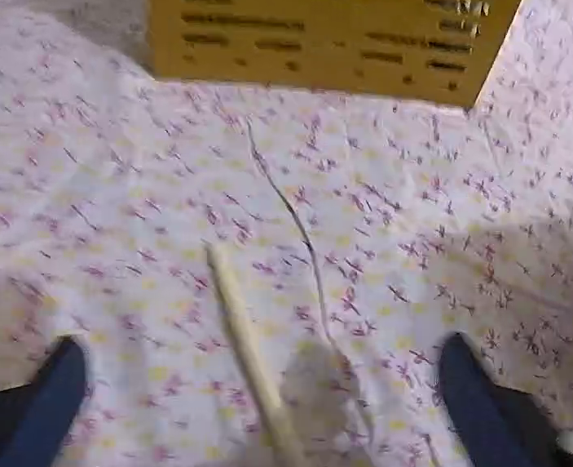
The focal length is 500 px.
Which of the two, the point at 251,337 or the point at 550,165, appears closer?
the point at 251,337

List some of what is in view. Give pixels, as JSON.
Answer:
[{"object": "thin dark thread", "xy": [301, 227]}]

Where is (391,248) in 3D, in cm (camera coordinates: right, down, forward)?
(3.8, 0.5, 17.8)

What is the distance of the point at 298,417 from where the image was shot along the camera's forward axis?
14.1 cm

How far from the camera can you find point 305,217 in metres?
0.18

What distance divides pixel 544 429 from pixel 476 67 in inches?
6.78

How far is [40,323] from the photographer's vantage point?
0.473 ft

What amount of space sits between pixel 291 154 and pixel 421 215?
0.06 meters

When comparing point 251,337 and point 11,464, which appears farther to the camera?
point 251,337

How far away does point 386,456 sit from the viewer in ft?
0.45

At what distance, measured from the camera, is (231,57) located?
0.20 meters

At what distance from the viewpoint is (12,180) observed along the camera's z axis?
0.554 feet

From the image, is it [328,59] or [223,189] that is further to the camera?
[328,59]

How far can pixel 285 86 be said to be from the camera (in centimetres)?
21.6

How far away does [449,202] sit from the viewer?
193mm

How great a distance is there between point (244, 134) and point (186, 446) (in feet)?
0.39

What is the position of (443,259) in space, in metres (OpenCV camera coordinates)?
(0.058, 0.010, 0.179)

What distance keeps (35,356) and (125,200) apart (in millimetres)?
64
